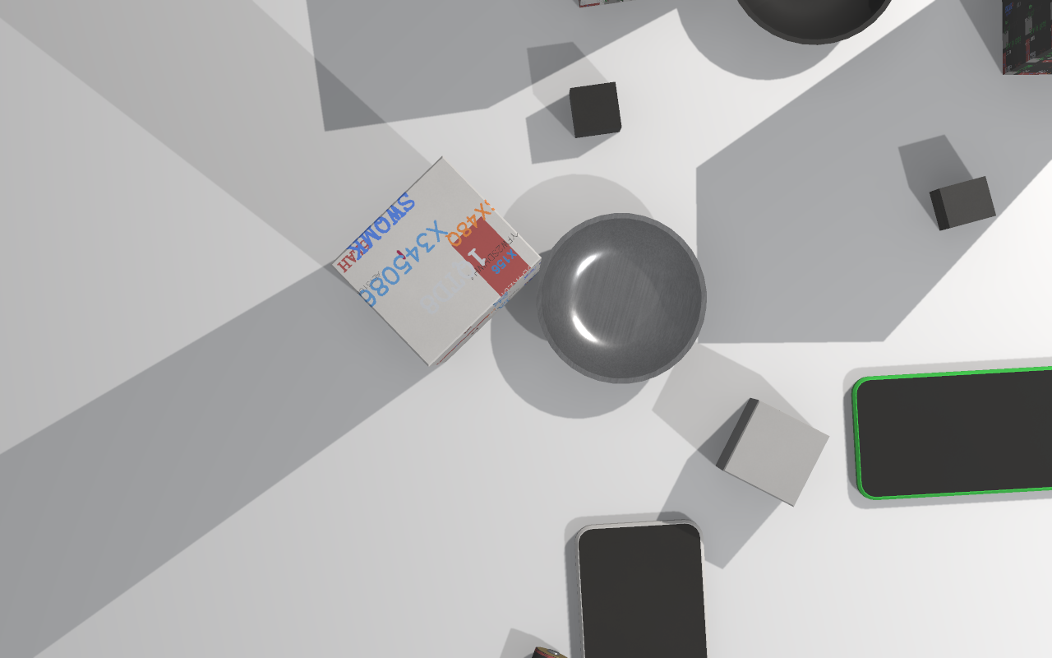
1. Measure the straight-line distance from the box at (x=438, y=263) to the bowl at (x=621, y=298). Answer in centimeters. Answer in JSON.
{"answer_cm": 21.7}
2. Work out how far point (x=137, y=324) is from the cube at (x=772, y=451). Answer in centimeters. Answer in JSON.
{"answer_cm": 36.6}
3. What depth does the camera see the cube at (x=772, y=451) at (centimeters)? Answer in JSON.
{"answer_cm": 106.0}
4. How far does point (x=987, y=414) sit from the block at (x=962, y=203) (centimeters)? Answer in JSON.
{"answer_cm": 12.1}
5. What distance is there between point (x=544, y=526) and point (x=560, y=309) (centimeters)? Answer in JSON.
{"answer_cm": 12.5}
6. Looking at this photo, what's the depth of point (x=137, y=324) (centimeters)? Answer in JSON.
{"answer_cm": 110.4}
7. Who's farther from the camera here, the box at (x=438, y=263) or the bowl at (x=621, y=298)? Answer in JSON.
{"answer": "bowl"}
